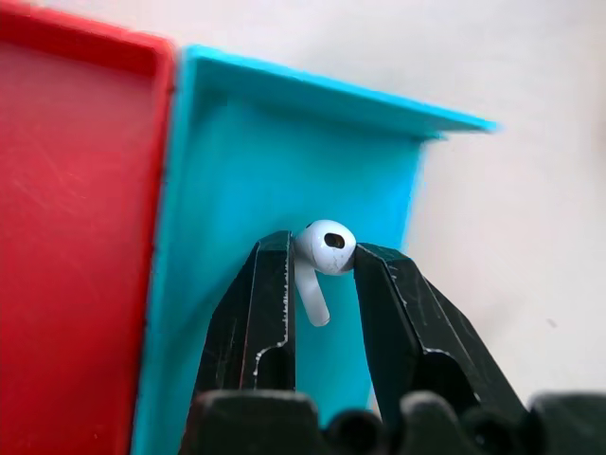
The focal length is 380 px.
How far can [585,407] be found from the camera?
0.155 ft

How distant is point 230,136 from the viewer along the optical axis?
10.1cm

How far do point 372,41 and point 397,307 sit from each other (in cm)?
8.4

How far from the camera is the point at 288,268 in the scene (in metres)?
0.08

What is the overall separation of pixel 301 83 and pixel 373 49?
0.164ft

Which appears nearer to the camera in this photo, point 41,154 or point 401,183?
point 41,154

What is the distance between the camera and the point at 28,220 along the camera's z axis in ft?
0.30

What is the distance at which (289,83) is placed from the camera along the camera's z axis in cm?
7.8

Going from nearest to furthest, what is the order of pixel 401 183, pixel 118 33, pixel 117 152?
pixel 118 33, pixel 117 152, pixel 401 183

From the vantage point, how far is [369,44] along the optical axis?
113mm

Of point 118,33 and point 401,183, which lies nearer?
point 118,33

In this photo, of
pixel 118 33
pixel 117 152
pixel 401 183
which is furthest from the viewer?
pixel 401 183

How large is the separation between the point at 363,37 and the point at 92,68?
0.07 meters

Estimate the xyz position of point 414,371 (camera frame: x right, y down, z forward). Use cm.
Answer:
(2.0, 2.4, 6.2)

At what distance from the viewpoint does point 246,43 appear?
102mm

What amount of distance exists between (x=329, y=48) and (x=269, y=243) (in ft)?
0.20

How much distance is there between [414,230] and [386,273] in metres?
0.06

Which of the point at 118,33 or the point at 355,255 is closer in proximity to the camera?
the point at 118,33

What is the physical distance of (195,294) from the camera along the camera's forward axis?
0.10 m

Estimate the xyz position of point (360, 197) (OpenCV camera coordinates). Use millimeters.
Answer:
(20, -9, 118)

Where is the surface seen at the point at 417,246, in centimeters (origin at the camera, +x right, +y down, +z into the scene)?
(4.1, 0.7, 12.8)

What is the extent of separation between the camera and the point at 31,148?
8.9cm
